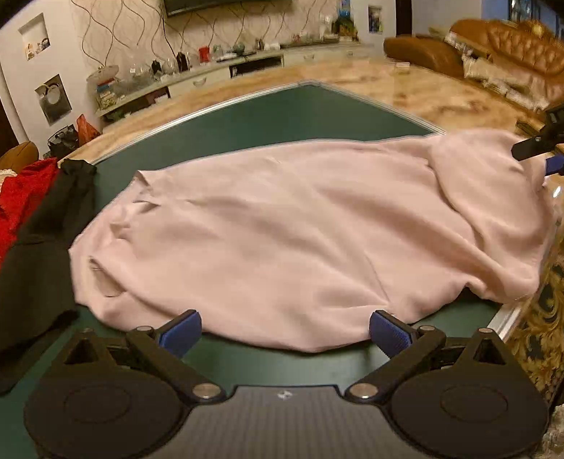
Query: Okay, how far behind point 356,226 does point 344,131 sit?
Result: 5.8 inches
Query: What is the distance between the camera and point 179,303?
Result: 6.5 inches
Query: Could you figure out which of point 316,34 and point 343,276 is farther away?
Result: Point 316,34
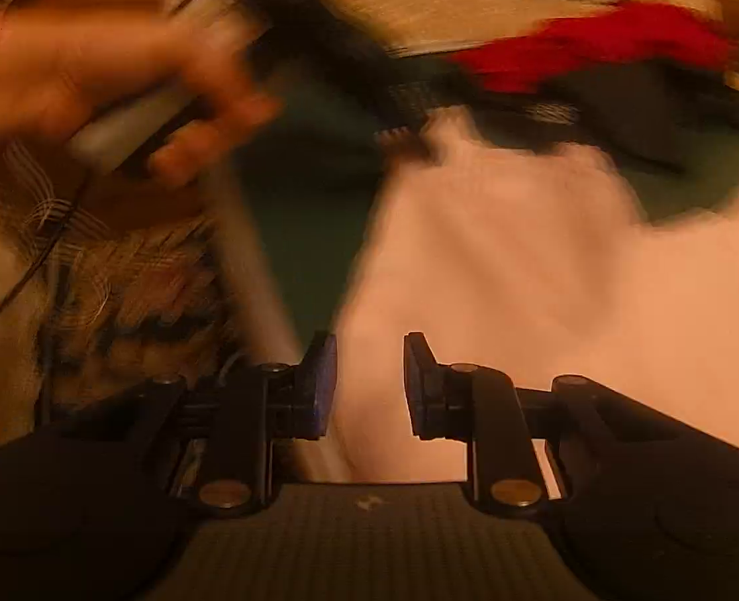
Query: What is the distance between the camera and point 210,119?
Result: 7.5 inches
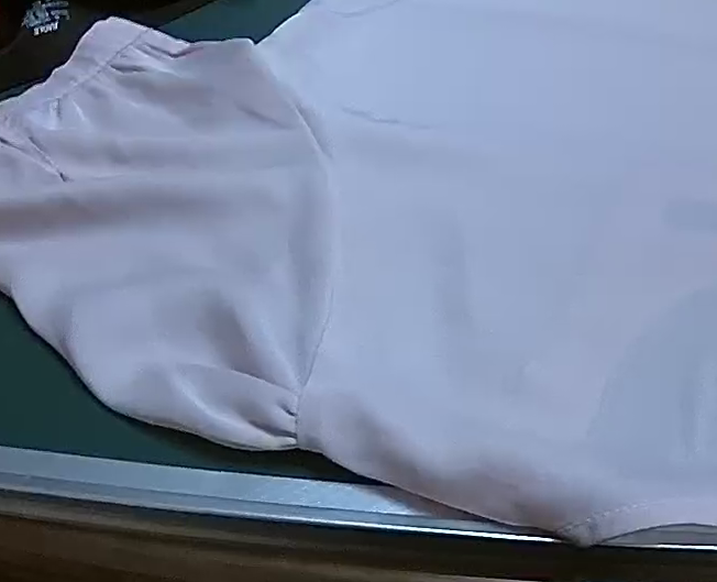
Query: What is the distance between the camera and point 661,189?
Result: 12.7 inches
